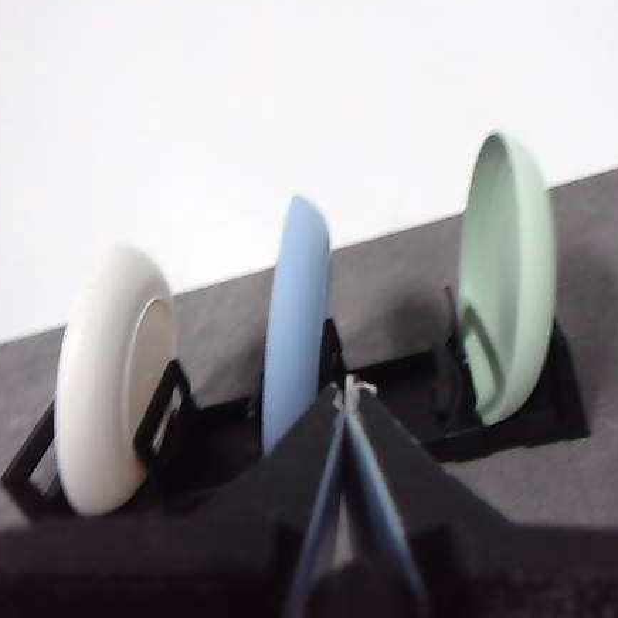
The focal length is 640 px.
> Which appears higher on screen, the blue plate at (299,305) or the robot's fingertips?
the blue plate at (299,305)
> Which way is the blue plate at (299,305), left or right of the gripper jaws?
left
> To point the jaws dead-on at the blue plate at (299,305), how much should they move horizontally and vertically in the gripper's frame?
left: 1.2 in / down: 3.1 in
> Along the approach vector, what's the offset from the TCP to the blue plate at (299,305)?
9.3 in
